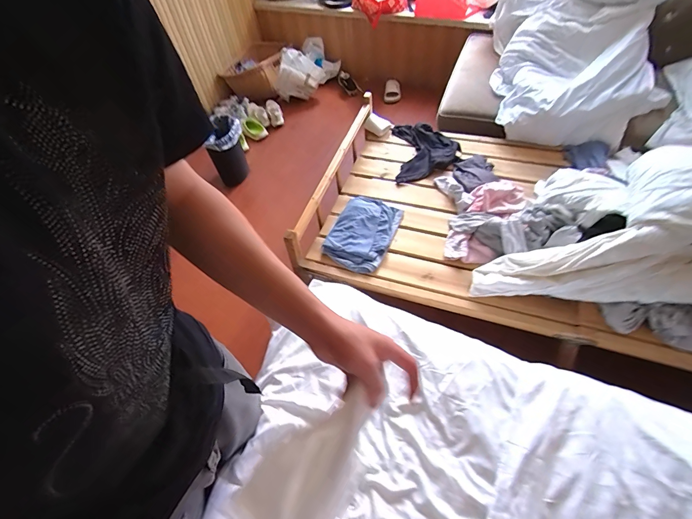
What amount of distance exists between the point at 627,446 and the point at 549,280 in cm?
52.8

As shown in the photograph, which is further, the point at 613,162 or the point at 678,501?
the point at 613,162

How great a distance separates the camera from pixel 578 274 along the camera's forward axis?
1135 mm

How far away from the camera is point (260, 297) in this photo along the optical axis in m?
0.433

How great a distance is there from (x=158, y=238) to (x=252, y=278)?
0.501 ft

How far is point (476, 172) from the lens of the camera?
1.591 m

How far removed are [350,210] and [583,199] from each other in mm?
886

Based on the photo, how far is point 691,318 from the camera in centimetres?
110.8

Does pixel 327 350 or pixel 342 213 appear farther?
pixel 342 213

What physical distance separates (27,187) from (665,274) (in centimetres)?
147.2

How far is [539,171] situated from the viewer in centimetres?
163.3

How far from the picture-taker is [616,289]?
1.129 m

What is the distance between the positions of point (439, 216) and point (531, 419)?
2.858ft

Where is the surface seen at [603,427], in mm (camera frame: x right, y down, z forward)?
(557, 363, 775)

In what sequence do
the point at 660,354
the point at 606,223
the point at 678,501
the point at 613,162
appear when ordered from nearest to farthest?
the point at 678,501, the point at 660,354, the point at 606,223, the point at 613,162

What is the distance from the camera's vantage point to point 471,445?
0.790m

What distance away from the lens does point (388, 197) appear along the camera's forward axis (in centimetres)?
164.5

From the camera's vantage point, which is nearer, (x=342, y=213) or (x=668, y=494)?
(x=668, y=494)

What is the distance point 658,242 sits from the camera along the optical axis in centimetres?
110.0

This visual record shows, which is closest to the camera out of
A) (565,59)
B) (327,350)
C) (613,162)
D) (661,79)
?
(327,350)

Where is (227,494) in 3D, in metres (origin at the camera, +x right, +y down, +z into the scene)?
(-0.245, 0.487, 0.741)

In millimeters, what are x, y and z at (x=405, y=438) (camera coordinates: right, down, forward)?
(136, 406, 811)

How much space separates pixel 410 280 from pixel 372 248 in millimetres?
190
